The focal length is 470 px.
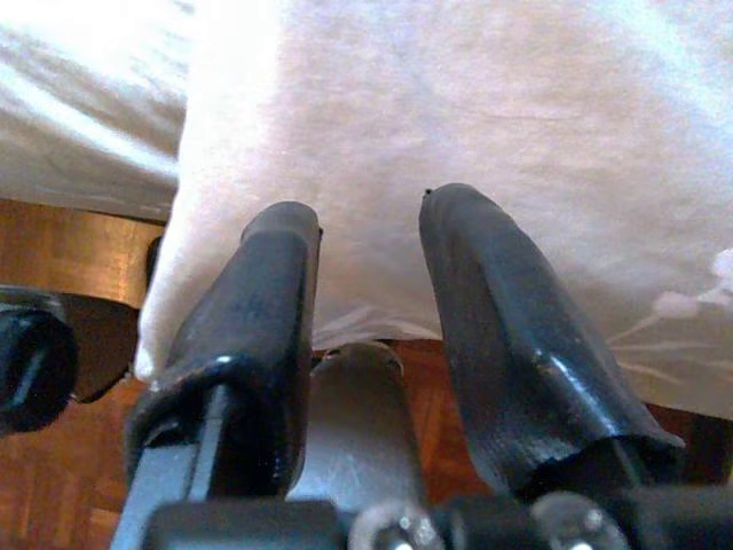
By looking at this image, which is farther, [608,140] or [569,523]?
[608,140]

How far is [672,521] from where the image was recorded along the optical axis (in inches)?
2.03

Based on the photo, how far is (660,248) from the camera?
0.152m

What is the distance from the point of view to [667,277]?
0.155 m

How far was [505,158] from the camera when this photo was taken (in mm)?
139

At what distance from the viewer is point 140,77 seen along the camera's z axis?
0.180m

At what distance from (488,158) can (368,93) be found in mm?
41

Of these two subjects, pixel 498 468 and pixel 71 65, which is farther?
pixel 71 65

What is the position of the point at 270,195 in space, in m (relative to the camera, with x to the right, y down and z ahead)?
(-0.030, -0.024, 0.149)

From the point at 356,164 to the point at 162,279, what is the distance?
0.310 feet

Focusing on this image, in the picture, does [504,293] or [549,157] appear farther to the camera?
[549,157]

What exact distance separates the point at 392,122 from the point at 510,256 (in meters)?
0.083

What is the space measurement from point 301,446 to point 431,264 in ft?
0.145

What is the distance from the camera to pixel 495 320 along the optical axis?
6.2cm

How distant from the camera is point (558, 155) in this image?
0.140 m

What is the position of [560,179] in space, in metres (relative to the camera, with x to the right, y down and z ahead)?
(0.061, -0.028, 0.142)

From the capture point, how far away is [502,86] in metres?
0.133
